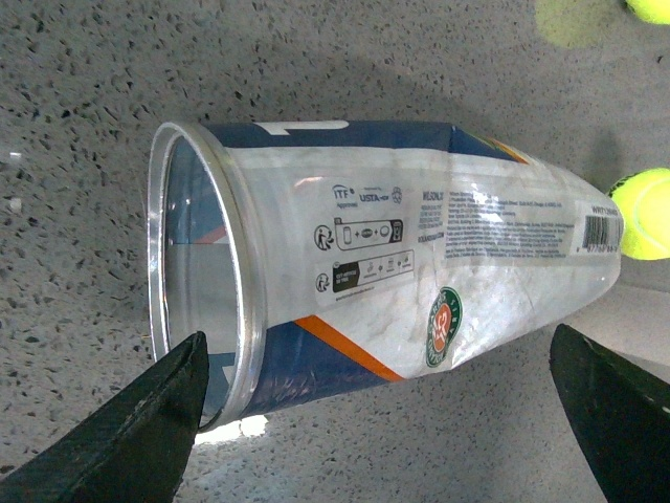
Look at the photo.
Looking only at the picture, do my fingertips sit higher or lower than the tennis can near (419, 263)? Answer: Lower.
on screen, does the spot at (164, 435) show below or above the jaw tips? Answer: Below.
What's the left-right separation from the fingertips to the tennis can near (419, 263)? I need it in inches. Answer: 0.7 in to the right.
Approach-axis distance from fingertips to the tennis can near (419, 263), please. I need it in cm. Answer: About 3.3 cm.
